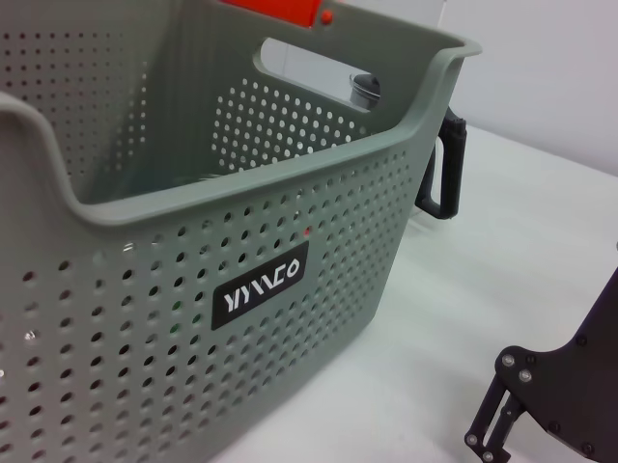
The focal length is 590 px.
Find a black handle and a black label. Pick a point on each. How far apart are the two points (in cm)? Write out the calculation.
Black handle: pixel (454, 134), depth ≈ 50.1 cm
Black label: pixel (249, 289), depth ≈ 24.0 cm
Difference in the image plane ≈ 18.5 cm
Depth difference = 50.1 − 24.0 = 26.1 cm
Straight-line distance = √(difference in the image plane² + depth difference²) = √(18.5² + 26.1²) = 32.0 cm
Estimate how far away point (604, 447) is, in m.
0.241
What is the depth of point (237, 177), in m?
0.202
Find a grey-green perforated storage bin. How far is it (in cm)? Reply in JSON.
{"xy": [168, 309], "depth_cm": 20.8}
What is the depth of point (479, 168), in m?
0.733
